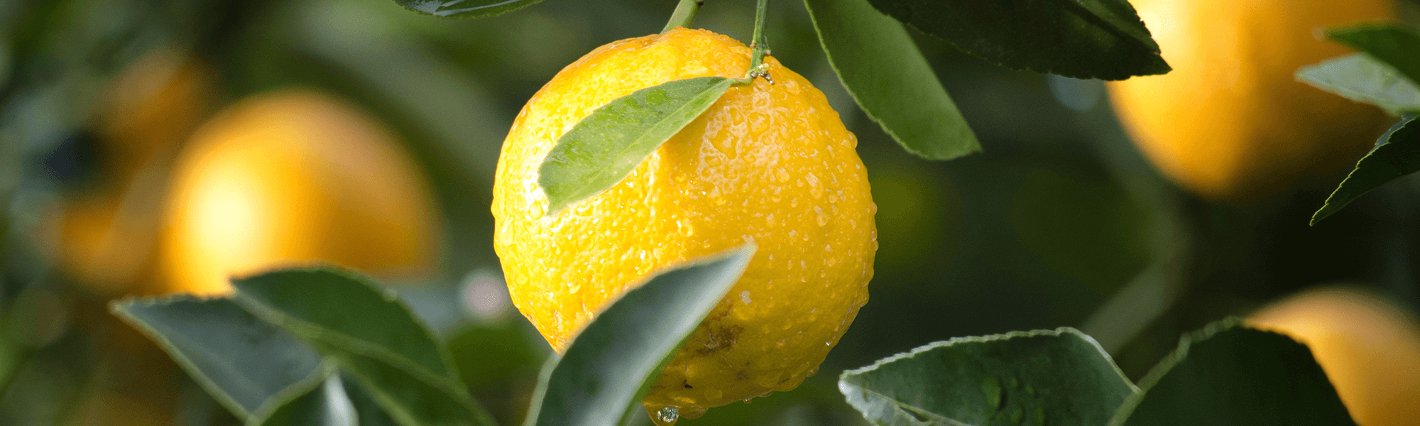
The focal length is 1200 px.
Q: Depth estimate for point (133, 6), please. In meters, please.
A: 0.326 m
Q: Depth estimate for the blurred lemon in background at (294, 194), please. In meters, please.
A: 0.303 m
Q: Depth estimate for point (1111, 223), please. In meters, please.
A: 0.372 m
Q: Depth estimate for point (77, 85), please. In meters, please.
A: 0.317 m
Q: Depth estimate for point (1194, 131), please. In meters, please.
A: 0.200 m
